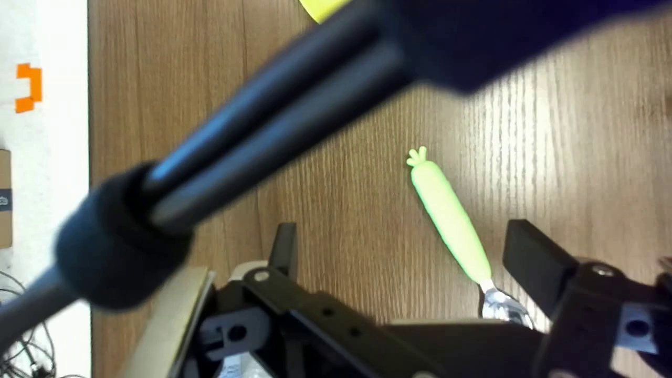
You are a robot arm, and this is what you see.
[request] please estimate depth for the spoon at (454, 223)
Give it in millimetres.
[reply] 267 millimetres
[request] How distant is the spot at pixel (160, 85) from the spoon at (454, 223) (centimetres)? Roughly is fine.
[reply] 26 centimetres
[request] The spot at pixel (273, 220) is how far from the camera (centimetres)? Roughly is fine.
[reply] 30 centimetres
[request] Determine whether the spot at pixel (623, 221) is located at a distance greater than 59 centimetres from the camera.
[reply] No
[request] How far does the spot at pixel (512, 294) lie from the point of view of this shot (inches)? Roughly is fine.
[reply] 10 inches
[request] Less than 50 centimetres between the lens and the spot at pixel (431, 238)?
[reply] Yes
